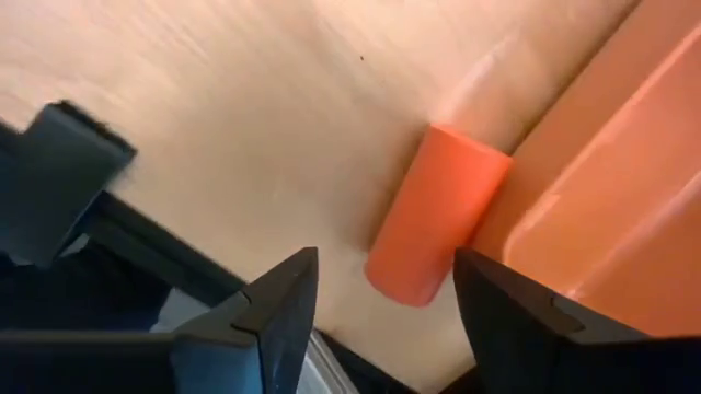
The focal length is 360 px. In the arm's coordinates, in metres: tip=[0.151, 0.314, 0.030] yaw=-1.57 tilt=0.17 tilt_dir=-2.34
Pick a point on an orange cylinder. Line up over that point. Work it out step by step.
Orange cylinder: at (436, 215)
Going straight down, the gripper lands at: (376, 224)
Gap right in the picture ~ 0.017 m
Gap up in the picture ~ 0.010 m
Picture right, in the arm's axes = (cos(yaw), sin(yaw)) = (cos(-1.57), sin(-1.57)) = (0.001, -1.000)
Picture up, in the arm's axes = (-sin(yaw), cos(yaw)) = (1.000, 0.001)
Move = gap right * picture right + gap up * picture up = 0.017 * (0.001, -1.000) + 0.010 * (1.000, 0.001) = (0.010, -0.017) m
New position = tip + move = (0.151, 0.314) + (0.010, -0.017) = (0.161, 0.297) m
Distance to move = sqrt(0.010**2 + (-0.017)**2) = 0.01972 m
Lined up to begin with (within 0.02 m)? 0.01972 < 0.02, so yes
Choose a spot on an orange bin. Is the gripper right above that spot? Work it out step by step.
Orange bin: at (613, 208)
Going straight down, the gripper lands at: (376, 224)
Gap right in the picture ~ 0.102 m
Gap up in the picture ~ -0.004 m
Picture right, in the arm's axes = (cos(yaw), sin(yaw)) = (cos(-1.57), sin(-1.57)) = (0.001, -1.000)
Picture up, in the arm's axes = (-sin(yaw), cos(yaw)) = (1.000, 0.001)
Move = gap right * picture right + gap up * picture up = 0.102 * (0.001, -1.000) + (-0.004) * (1.000, 0.001) = (-0.004, -0.102) m
New position = tip + move = (0.151, 0.314) + (-0.004, -0.102) = (0.147, 0.212) m
Distance to move = sqrt((-0.004)**2 + (-0.102)**2) = 0.102 m
Lined up (within 0.02 m)? 0.102 >= 0.02, so no
